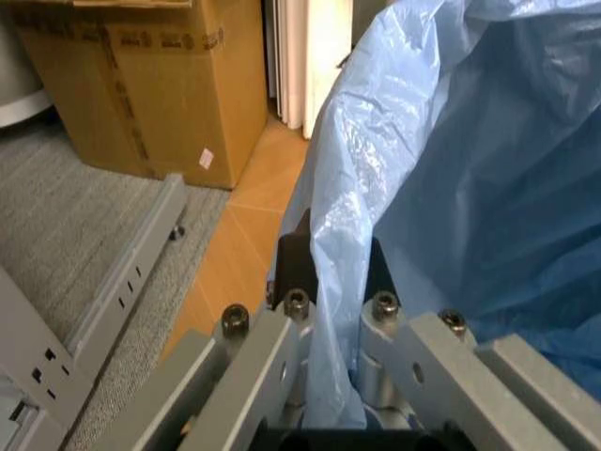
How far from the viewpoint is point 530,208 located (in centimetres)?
20.0

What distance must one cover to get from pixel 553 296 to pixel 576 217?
0.153 ft

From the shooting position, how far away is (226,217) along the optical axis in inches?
31.41

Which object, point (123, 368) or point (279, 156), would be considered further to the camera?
point (279, 156)

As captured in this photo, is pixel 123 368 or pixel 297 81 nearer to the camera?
pixel 123 368

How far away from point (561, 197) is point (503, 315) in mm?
80

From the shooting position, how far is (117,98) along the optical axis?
77.3 cm

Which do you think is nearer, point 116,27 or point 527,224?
point 527,224

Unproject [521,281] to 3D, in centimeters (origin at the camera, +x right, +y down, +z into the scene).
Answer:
(16.6, 3.0, 22.0)

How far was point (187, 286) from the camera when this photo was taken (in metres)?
0.673

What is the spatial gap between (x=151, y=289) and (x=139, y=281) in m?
0.054

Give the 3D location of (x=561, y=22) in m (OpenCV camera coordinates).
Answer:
(0.122, -0.070, 0.137)

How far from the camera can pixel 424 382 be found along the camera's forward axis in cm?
7.3

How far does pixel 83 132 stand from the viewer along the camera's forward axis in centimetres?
86.6

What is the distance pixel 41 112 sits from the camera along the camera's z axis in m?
0.990

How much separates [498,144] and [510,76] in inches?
1.36

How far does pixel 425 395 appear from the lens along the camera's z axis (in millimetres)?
74

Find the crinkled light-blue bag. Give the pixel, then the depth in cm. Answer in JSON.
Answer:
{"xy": [451, 187], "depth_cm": 20.9}
